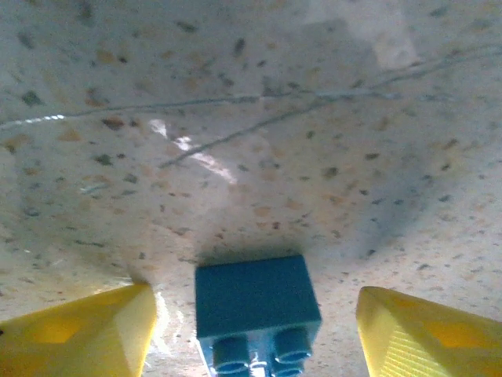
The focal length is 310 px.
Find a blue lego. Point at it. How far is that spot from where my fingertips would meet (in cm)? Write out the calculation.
Where the fingertips would meet: at (255, 300), depth ≈ 9.3 cm
Blue lego: at (257, 310), depth ≈ 7.7 cm
Forward = object depth - fingertip depth = 7.7 - 9.3 = -1.6 cm
Right of the fingertips ≈ 0.0 cm
Down from the fingertips ≈ -0.3 cm
Distance = √(forward² + right² + down²) = √((-1.6)² + 0.0² + (-0.3)²) = 1.6 cm
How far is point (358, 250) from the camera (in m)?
0.09
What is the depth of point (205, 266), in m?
0.09
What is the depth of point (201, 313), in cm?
7.6
